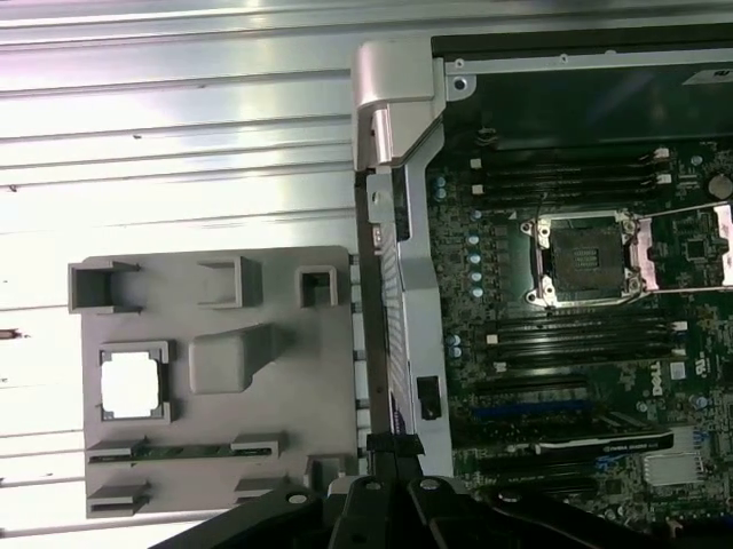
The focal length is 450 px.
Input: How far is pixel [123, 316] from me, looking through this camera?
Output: ~364 mm
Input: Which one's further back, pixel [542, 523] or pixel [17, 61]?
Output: Pixel [17, 61]
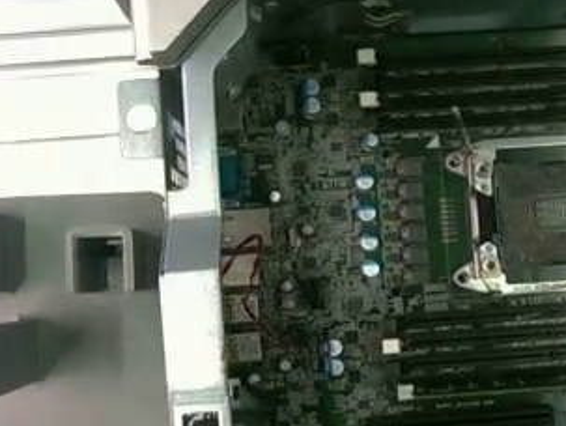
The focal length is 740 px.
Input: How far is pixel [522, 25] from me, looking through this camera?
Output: ~360 mm
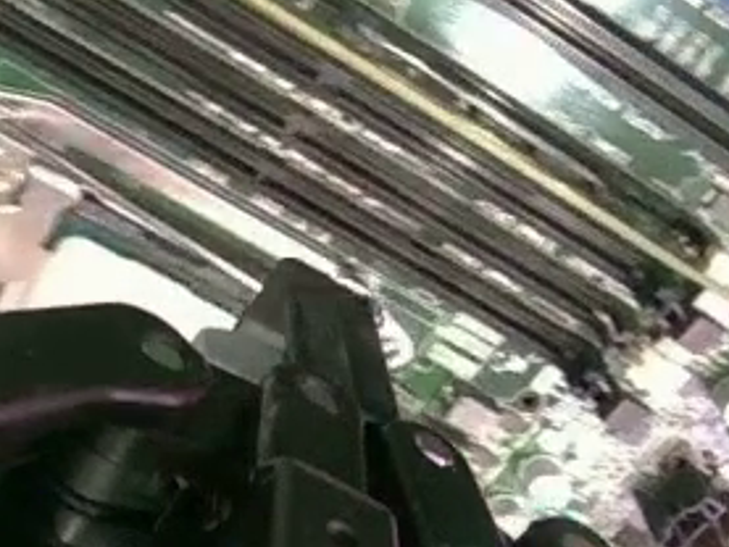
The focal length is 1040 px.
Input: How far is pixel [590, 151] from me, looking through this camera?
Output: ~197 mm
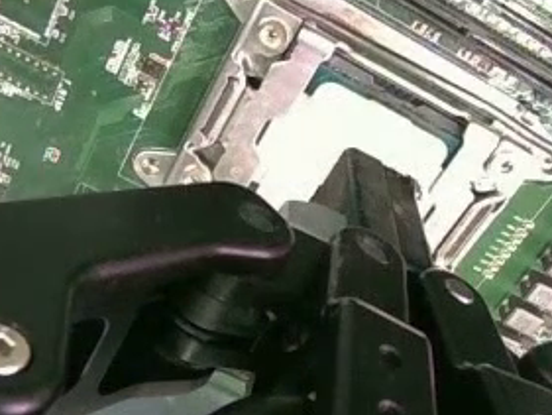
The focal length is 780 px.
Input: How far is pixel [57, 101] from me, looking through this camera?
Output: ~215 mm
